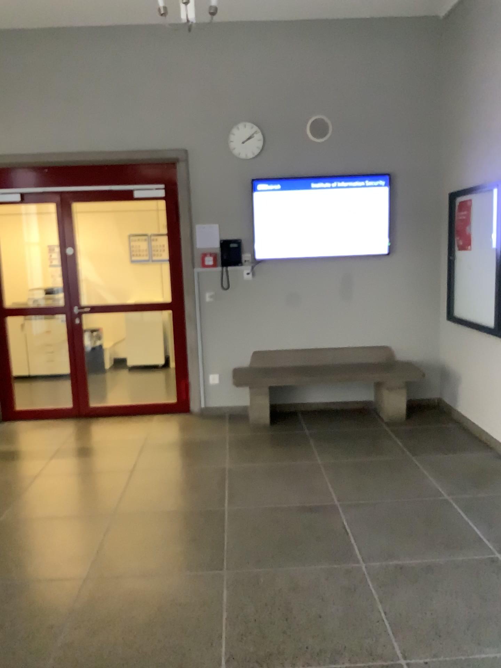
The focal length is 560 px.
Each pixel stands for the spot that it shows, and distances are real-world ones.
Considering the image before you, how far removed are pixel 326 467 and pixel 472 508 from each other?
1049mm

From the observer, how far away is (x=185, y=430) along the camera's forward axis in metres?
4.97

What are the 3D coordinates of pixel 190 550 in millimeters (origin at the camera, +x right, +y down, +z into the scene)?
(-314, 1192, 2980)

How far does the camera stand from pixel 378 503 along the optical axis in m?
3.44

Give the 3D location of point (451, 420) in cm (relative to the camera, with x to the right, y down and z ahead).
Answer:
(171, 79, 474)

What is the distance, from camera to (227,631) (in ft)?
7.77

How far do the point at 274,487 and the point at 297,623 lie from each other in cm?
134

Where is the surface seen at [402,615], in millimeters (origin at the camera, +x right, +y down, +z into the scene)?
(657, 1247, 2414)

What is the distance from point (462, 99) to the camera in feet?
15.5

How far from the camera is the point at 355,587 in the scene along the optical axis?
2.62 metres

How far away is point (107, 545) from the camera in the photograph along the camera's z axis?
3.06m

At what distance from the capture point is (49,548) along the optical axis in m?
3.06

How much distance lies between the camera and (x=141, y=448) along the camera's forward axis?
453cm

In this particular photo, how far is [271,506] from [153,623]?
119 cm

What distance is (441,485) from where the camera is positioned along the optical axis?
365 cm

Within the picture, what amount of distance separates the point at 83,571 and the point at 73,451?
5.88ft
